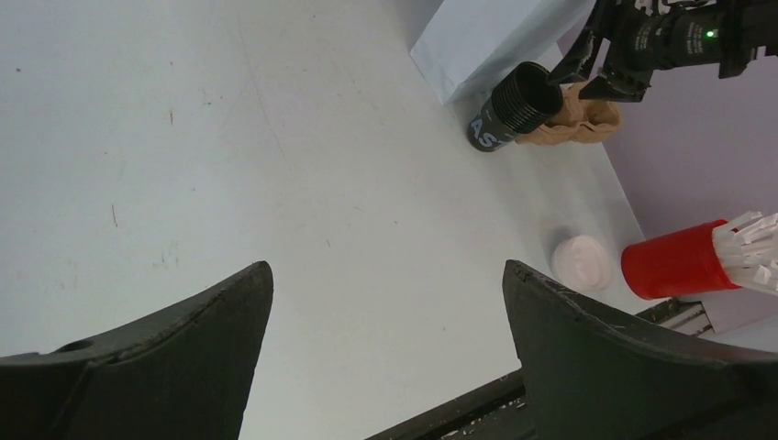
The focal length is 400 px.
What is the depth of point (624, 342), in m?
0.073
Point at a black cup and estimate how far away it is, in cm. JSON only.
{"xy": [525, 101], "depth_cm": 54.8}
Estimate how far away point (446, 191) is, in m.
0.617
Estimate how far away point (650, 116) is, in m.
0.794
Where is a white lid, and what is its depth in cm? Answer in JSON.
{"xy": [582, 268], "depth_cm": 63.2}
